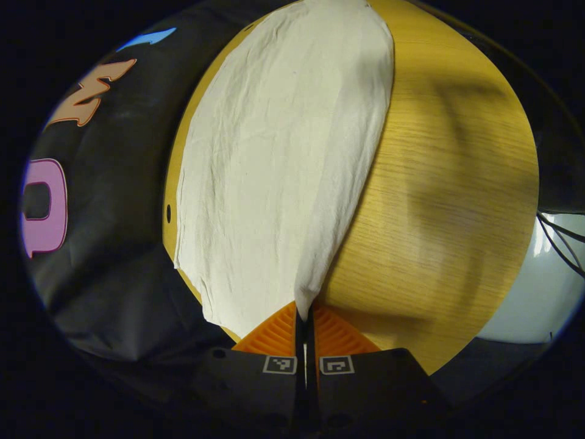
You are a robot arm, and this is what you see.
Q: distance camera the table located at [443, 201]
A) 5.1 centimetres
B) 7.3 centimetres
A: B
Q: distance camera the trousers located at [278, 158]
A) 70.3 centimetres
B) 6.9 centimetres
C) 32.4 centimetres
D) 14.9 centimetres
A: D
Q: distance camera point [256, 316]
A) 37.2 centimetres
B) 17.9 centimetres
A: B
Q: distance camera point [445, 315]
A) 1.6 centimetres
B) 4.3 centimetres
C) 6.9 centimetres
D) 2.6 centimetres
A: C
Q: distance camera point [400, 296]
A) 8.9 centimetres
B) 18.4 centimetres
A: A
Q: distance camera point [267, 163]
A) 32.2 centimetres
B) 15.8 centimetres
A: B
